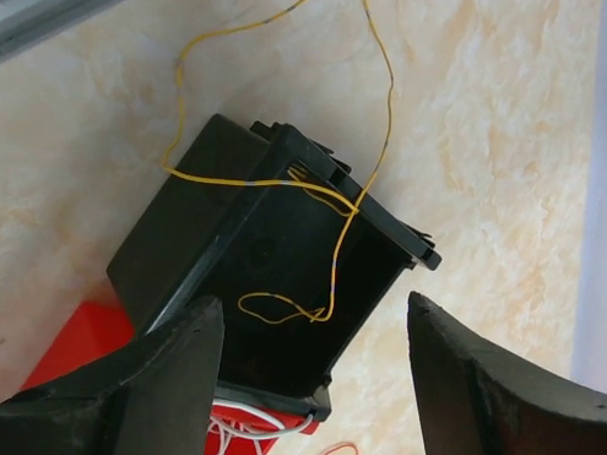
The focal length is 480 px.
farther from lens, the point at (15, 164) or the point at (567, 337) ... point at (567, 337)
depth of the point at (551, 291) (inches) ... 22.5
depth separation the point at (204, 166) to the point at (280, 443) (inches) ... 7.0
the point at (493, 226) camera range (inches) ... 17.3
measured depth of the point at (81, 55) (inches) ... 8.2
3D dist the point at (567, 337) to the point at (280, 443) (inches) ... 18.8
